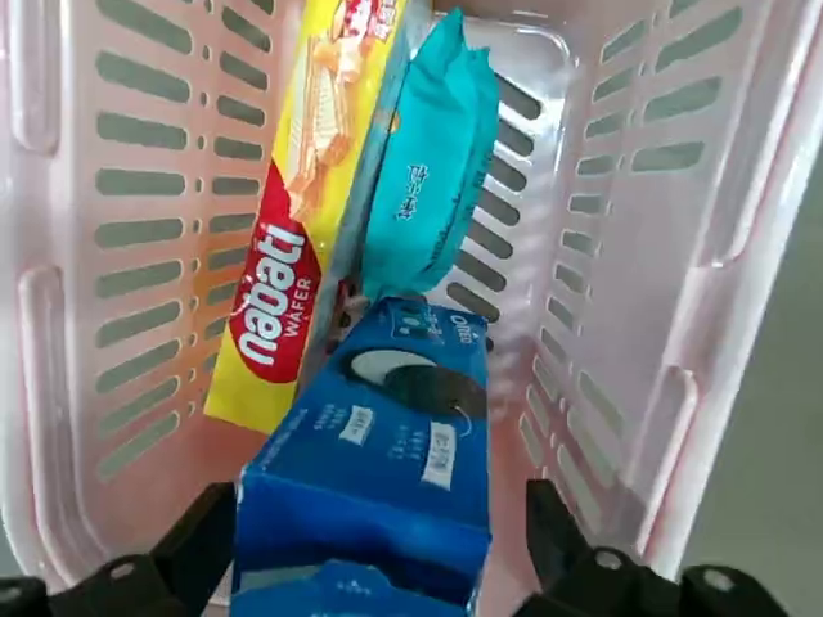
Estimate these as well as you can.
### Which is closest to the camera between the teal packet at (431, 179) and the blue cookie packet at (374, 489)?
The blue cookie packet

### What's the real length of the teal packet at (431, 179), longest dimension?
11.0 centimeters

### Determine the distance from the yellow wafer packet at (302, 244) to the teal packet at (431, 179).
6.9 centimeters

